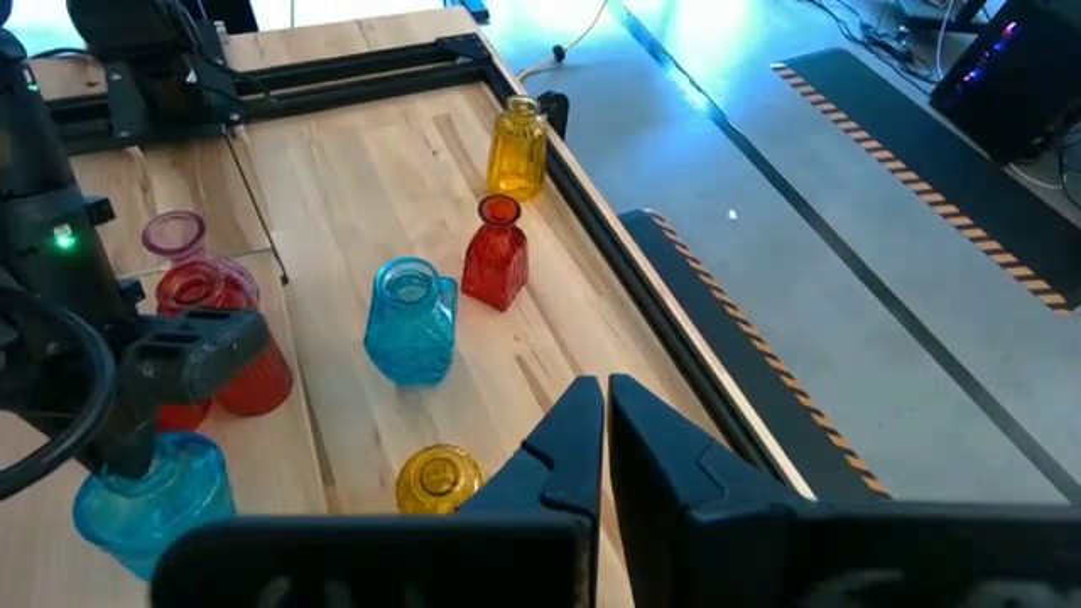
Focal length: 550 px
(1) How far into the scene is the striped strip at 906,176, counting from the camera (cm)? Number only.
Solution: 215.6
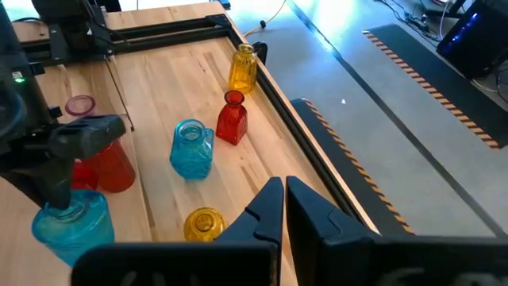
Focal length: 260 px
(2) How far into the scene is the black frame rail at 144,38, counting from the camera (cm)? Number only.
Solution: 67.4
